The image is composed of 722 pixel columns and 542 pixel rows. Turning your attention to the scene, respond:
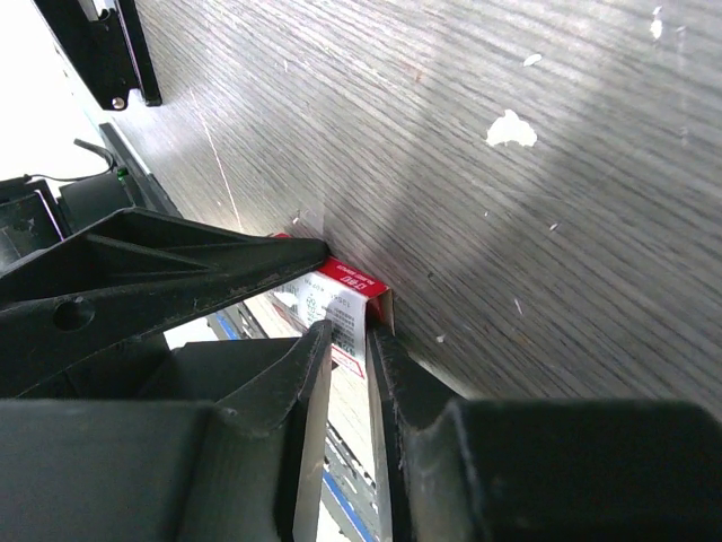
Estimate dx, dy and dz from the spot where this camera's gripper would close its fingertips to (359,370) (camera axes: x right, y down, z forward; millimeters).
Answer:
(4, 15, 7)

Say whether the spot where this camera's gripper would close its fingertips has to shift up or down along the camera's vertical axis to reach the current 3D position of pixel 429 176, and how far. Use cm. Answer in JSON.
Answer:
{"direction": "up", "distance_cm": 4.1}

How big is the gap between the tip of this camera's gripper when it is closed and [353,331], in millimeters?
5

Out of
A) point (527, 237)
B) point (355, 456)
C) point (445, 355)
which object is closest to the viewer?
point (527, 237)

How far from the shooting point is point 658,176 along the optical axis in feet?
0.21

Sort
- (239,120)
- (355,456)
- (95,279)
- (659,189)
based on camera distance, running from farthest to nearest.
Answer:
(355,456)
(239,120)
(95,279)
(659,189)

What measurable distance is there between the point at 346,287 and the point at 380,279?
0.01 meters

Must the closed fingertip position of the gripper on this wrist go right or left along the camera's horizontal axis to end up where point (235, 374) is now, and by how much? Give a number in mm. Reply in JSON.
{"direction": "left", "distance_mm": 43}

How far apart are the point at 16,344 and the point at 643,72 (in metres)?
0.14

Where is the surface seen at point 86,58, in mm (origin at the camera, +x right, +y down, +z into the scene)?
(-144, -117, 236)

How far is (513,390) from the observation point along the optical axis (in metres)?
0.11

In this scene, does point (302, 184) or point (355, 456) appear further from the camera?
point (355, 456)

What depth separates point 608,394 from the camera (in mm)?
87

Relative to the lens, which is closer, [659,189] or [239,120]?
[659,189]

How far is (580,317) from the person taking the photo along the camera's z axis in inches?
3.35

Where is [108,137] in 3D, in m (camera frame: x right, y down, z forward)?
(-0.244, -0.137, 0.435)

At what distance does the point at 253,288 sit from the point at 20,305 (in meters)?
0.06

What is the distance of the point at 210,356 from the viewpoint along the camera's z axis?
18.2 centimetres

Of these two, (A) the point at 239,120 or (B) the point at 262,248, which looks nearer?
(B) the point at 262,248

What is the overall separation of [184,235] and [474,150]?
0.384 ft

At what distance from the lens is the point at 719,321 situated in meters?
0.07

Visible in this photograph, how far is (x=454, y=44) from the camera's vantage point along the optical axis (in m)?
0.08

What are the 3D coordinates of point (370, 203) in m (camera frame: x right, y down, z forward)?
(0.005, -0.021, 0.128)

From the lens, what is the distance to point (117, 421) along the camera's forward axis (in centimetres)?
3.4

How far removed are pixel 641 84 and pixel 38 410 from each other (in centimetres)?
8.0

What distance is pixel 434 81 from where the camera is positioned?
0.09m
